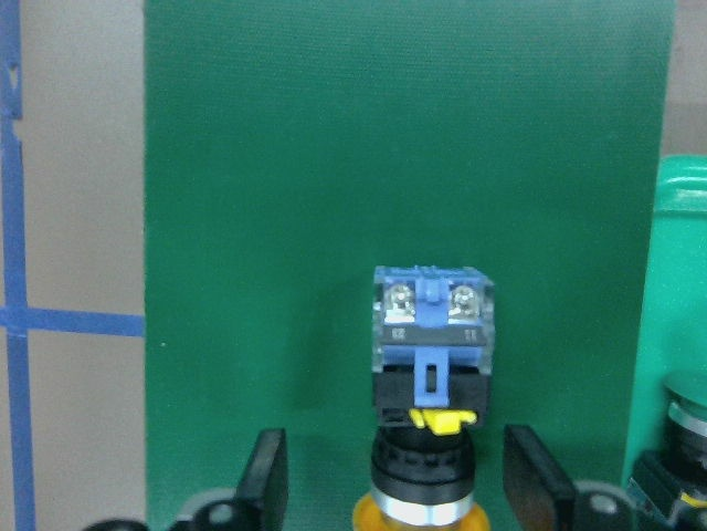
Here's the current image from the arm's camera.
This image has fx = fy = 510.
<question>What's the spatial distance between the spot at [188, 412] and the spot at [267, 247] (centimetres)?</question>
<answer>5.9 centimetres</answer>
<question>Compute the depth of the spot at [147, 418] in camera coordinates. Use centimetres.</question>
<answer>16.4 centimetres</answer>
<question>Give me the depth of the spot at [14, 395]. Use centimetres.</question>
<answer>24.0 centimetres</answer>
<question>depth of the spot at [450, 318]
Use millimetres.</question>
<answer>135 millimetres</answer>
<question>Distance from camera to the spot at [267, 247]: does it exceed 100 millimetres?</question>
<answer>Yes</answer>
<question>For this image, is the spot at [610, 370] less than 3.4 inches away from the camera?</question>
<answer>No</answer>
